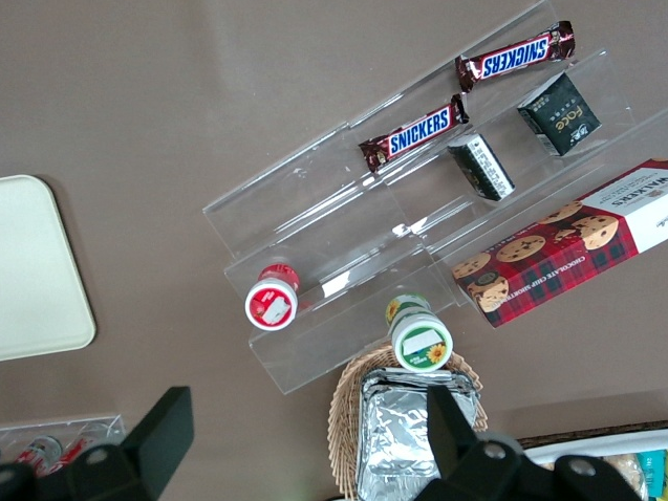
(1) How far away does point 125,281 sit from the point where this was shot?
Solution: Around 0.600 m
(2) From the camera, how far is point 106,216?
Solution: Around 0.576 m
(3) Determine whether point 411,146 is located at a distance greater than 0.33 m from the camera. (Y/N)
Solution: Y
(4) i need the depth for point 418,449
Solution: Around 0.569 m
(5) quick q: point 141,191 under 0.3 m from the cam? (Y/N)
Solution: N
